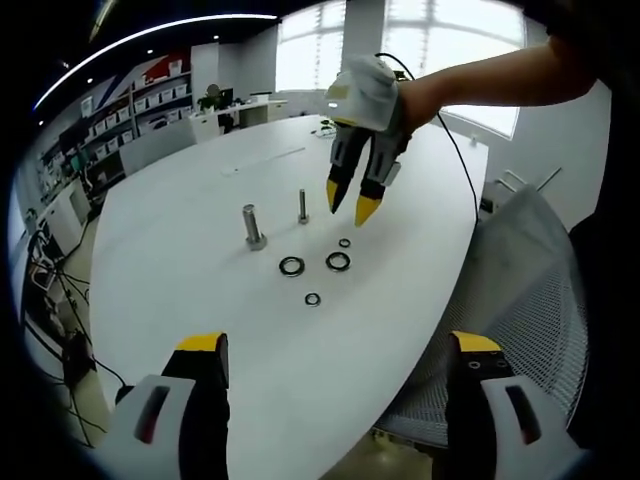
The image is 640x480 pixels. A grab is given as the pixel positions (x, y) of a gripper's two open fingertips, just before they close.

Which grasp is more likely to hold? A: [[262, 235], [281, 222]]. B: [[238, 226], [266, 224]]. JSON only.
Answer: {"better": "B", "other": "misses"}

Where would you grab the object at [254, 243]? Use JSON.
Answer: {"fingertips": [[236, 223], [269, 228]]}

